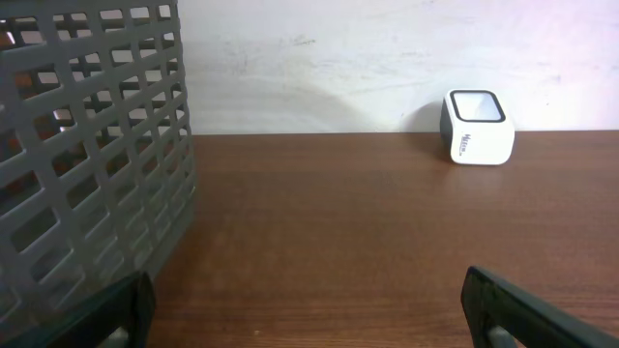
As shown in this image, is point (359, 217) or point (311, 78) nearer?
point (359, 217)

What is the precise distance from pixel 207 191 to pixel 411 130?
40.7cm

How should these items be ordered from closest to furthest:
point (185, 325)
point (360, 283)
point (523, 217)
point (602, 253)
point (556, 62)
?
1. point (185, 325)
2. point (360, 283)
3. point (602, 253)
4. point (523, 217)
5. point (556, 62)

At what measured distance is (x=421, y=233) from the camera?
0.37 metres

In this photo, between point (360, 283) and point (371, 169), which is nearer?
point (360, 283)

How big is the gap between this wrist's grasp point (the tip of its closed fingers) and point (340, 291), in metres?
0.22

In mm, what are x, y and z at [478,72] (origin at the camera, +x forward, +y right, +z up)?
(568, 304, 187)

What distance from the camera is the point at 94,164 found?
20.2 centimetres

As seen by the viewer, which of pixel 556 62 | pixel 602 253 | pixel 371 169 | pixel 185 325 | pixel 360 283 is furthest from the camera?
pixel 556 62

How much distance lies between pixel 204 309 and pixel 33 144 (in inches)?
7.67

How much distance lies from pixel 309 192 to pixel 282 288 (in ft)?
0.56

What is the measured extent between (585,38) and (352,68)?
399mm

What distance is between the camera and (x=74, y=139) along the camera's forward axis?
18.3cm

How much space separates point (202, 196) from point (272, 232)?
0.13m

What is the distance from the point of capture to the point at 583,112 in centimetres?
59.5

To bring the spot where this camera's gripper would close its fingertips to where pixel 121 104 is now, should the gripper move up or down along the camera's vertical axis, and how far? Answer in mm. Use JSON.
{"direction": "up", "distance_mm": 84}

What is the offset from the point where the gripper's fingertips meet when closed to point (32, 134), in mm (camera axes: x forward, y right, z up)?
(61, -139, 54)

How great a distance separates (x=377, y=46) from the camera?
1.817 ft

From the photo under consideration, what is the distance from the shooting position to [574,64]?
0.55 m

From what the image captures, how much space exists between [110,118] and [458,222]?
1.226ft

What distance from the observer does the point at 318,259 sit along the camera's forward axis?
1.105 ft

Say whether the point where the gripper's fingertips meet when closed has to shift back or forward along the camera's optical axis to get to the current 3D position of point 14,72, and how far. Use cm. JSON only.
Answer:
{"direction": "forward", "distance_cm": 4.8}

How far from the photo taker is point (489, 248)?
1.126 ft

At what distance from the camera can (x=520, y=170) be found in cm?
48.8

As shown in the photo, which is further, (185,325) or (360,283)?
(360,283)

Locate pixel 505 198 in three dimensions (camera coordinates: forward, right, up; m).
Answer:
(0.425, 0.265, -0.032)

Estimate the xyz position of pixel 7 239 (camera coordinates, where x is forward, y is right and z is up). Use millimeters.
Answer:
(149, -146, -31)
